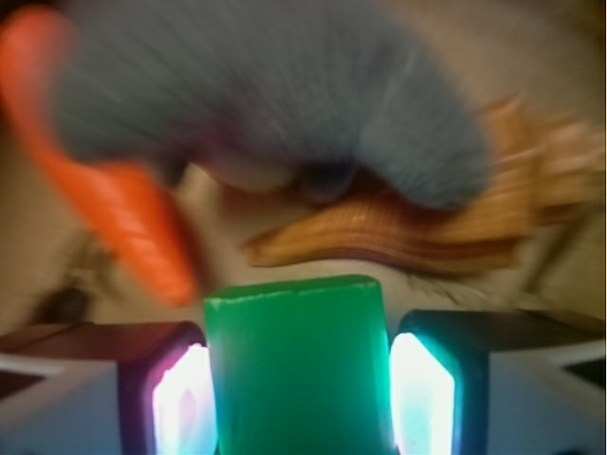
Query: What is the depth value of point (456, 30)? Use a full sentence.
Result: The camera sees point (456, 30) at a depth of 80 mm.
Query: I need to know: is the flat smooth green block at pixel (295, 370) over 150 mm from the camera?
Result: No
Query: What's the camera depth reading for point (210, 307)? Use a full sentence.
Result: Point (210, 307) sits 66 mm from the camera.
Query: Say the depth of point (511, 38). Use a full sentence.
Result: The camera sees point (511, 38) at a depth of 78 mm.
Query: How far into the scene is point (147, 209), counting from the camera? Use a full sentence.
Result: The estimated depth of point (147, 209) from the camera is 61 mm.
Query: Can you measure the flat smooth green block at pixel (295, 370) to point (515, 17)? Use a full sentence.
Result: From the flat smooth green block at pixel (295, 370) to point (515, 17) it is 108 mm.
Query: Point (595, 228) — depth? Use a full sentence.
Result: The camera sees point (595, 228) at a depth of 68 mm.
